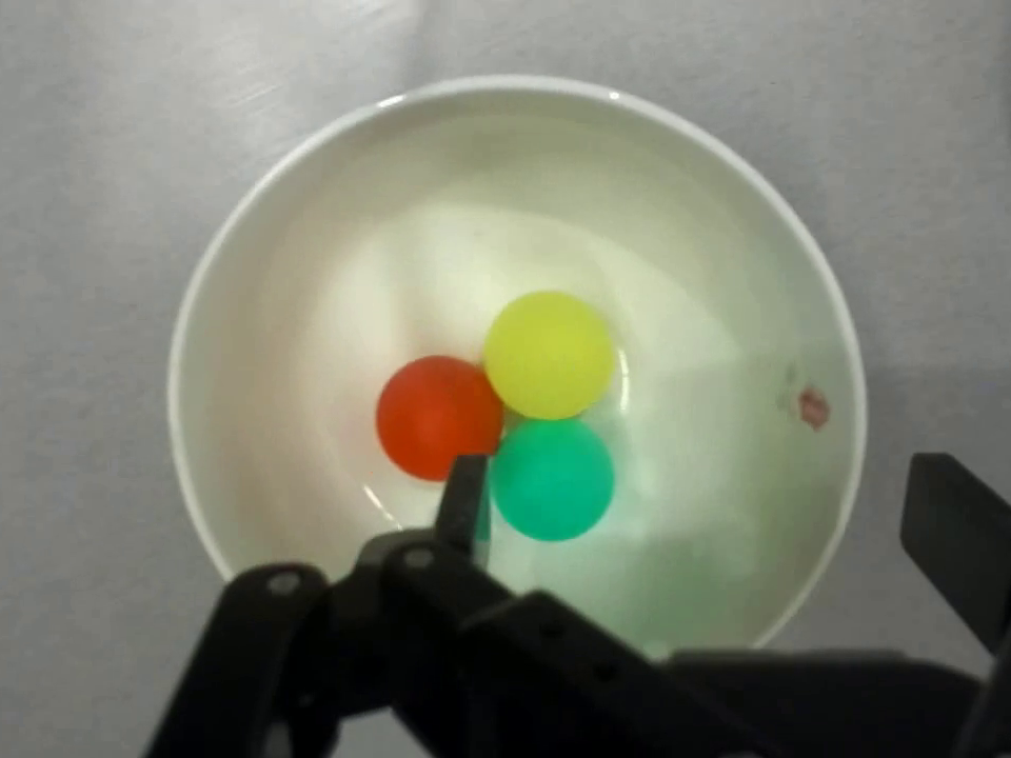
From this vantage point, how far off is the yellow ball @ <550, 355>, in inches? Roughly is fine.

Looks like 9 inches.

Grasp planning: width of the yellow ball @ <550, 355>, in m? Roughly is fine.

0.04 metres or so.

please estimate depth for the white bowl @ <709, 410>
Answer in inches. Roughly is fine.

I'd estimate 10 inches.

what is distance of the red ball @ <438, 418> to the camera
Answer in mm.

228 millimetres from the camera.

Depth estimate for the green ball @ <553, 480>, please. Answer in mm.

237 millimetres or so.

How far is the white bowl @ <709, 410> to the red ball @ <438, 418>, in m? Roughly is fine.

Roughly 0.09 metres in a straight line.

